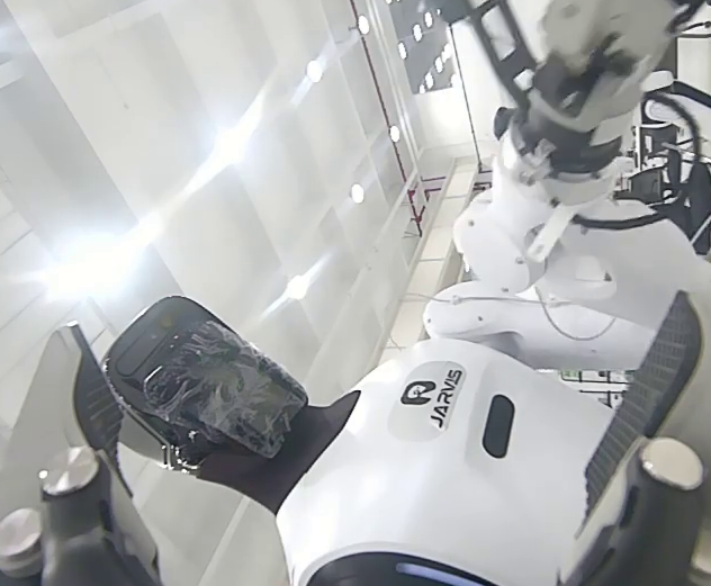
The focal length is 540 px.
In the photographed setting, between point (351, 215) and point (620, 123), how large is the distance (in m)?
5.687

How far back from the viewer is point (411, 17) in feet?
20.937

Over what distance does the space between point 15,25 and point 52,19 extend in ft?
0.877

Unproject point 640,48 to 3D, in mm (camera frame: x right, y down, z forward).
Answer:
(143, -122, 266)

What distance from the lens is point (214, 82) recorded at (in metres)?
4.518

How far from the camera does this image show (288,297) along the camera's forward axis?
5.107m

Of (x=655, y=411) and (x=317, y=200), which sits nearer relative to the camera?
(x=655, y=411)

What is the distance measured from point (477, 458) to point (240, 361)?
24.0 centimetres

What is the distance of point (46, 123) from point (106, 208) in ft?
2.312

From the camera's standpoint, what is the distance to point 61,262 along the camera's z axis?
12.313 feet

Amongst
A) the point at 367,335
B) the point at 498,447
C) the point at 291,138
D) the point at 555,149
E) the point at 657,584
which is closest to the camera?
the point at 657,584

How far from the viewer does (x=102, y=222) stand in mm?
3935

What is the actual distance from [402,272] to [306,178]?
187.9 cm

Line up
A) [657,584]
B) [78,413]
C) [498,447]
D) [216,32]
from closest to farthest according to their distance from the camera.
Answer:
[657,584] → [78,413] → [498,447] → [216,32]

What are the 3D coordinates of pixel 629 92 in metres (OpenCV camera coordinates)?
(0.148, -0.108, 0.288)

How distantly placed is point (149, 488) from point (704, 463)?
161.73 inches

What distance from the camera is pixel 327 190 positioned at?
5.576 metres

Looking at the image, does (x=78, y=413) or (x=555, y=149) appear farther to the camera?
(x=555, y=149)

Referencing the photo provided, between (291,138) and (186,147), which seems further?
(291,138)

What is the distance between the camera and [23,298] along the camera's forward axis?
3.528 metres

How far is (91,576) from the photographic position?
0.227 feet

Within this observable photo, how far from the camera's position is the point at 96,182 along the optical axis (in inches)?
148.86

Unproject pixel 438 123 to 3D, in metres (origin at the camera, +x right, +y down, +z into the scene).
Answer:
(1.119, -2.219, 6.959)
